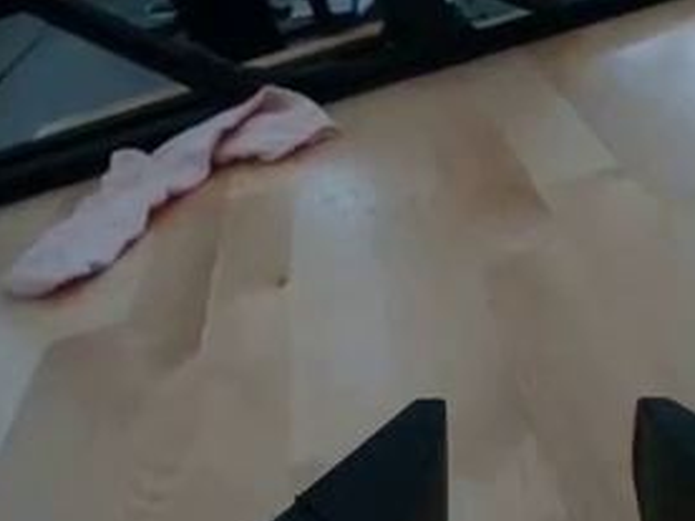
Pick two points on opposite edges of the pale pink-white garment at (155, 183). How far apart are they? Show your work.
Actual size ≈ 21.3 cm
Opposite edges: (10, 269), (303, 97)
Size in pixels = sqrt((303 - 10)^2 + (269 - 97)^2) = 340 px
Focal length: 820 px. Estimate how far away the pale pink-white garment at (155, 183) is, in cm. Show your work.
Distance = focal length * actual size / size in pixels = 820 * 21.3 / 340 = 51.4 cm
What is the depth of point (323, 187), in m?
0.478
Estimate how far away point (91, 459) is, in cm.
32.1
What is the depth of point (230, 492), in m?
0.288
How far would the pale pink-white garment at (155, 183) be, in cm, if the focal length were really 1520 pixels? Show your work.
Distance = focal length * actual size / size in pixels = 1520 * 21.3 / 340 = 95.2 cm
